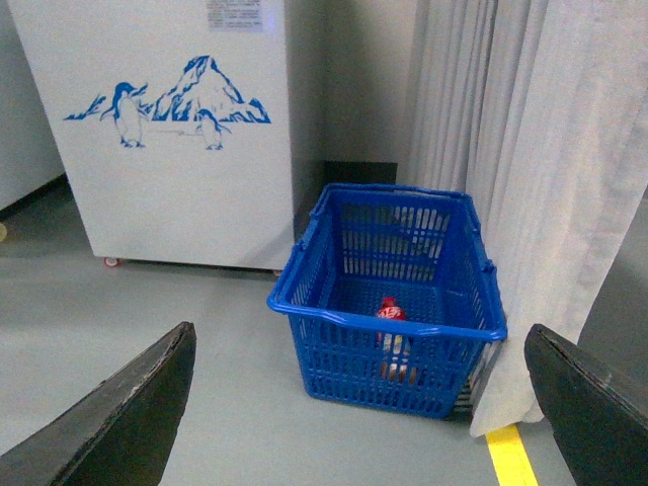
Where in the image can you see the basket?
[334,313]

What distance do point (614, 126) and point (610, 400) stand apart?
41.7 centimetres

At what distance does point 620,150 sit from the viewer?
0.391 meters

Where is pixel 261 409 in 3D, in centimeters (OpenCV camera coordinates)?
(-10.8, 27.9, 69.4)

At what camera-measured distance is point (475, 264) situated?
2.163 ft

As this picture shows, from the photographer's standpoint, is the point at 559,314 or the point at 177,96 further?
the point at 177,96

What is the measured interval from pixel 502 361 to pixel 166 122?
0.710 m

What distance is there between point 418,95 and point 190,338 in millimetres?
1017

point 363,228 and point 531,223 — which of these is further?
point 363,228

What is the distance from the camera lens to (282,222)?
867 millimetres

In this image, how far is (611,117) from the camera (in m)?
0.389

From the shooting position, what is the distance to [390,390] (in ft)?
2.160

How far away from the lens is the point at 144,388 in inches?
3.00

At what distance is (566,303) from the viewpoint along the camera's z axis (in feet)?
1.599

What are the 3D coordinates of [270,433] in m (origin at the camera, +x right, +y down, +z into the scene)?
(-0.088, 0.305, 0.658)

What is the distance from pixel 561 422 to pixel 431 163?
2.923 feet

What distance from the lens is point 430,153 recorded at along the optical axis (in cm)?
93.4
